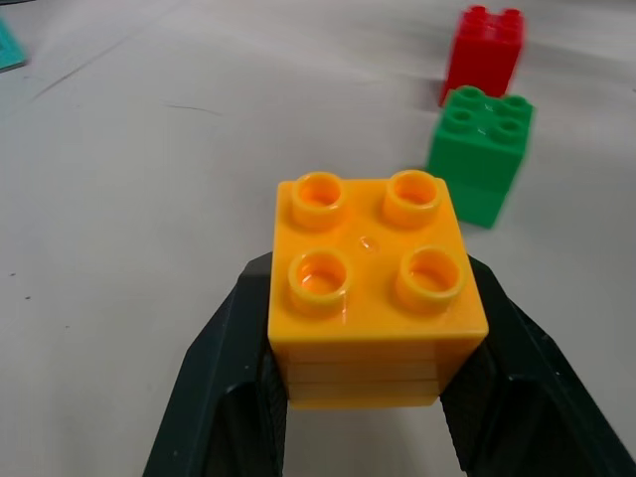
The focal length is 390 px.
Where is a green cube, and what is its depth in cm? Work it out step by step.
Pixel: (480, 138)
Edge pixels: (431, 143), (519, 165)
Apparent span = √((519 − 431)² + (165 − 143)²) = 91 px
Physical span ≈ 3.0 cm
Distance = focal length × physical span / apparent span = 390 × 3.0 / 91 = 12.9 cm
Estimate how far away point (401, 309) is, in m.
0.06
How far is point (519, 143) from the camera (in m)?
0.13
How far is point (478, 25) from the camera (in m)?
0.18
